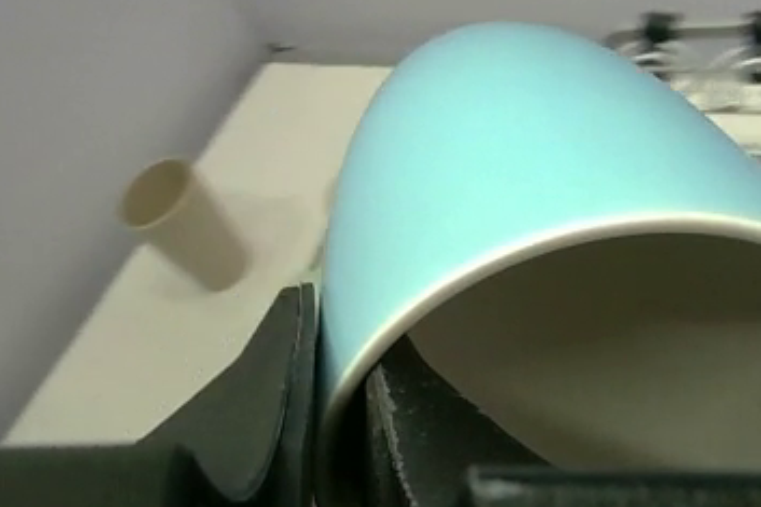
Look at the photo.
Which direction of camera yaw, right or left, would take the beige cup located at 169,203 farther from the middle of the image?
Right
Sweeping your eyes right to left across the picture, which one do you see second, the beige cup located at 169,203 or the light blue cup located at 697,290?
The beige cup
